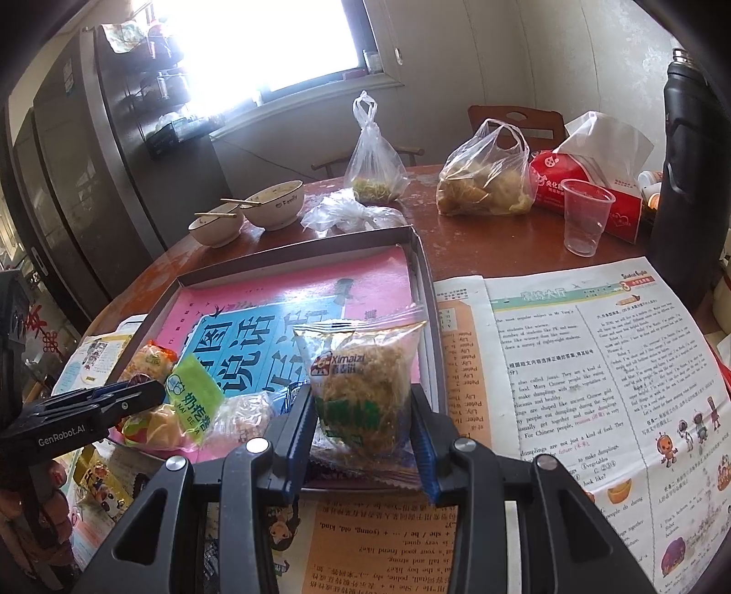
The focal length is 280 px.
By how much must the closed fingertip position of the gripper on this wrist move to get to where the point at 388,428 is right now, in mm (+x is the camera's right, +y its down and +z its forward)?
(8, 4, -32)

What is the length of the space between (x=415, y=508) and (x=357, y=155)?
465 millimetres

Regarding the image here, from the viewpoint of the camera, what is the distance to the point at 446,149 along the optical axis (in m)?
1.042

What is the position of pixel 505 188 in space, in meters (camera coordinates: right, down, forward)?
(0.183, -0.168, 0.298)

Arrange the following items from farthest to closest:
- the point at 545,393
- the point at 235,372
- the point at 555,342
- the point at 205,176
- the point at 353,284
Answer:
the point at 205,176, the point at 353,284, the point at 235,372, the point at 555,342, the point at 545,393

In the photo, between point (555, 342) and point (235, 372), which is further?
point (235, 372)

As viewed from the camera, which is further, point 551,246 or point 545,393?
point 551,246

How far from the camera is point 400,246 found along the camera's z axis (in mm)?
259

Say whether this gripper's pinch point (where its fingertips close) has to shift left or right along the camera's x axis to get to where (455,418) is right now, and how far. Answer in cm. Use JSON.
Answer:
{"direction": "right", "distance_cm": 5.4}

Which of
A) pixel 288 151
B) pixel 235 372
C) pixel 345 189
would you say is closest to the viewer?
pixel 235 372

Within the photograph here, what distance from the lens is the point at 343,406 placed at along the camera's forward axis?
99 millimetres

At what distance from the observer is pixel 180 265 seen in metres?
0.459

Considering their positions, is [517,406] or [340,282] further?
[340,282]

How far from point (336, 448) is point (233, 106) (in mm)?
1460

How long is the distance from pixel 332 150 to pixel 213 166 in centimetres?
57.0

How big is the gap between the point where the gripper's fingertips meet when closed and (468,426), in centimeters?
7.0

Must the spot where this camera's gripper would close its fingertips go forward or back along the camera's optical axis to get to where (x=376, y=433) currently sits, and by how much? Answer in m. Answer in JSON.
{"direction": "back", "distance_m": 0.032}

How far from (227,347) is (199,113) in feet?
3.665

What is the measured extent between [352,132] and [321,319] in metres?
1.158

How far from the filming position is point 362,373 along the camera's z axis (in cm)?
9.9

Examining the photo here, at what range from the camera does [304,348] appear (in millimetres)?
118

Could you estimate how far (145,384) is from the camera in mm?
152

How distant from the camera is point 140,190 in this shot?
25.51 inches

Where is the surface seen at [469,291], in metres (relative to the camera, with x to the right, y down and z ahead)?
(0.091, -0.024, 0.226)

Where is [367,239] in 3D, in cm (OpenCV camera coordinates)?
(0.5, -7.9, 26.8)

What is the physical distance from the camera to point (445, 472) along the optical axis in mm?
70

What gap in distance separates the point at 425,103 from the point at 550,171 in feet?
3.167
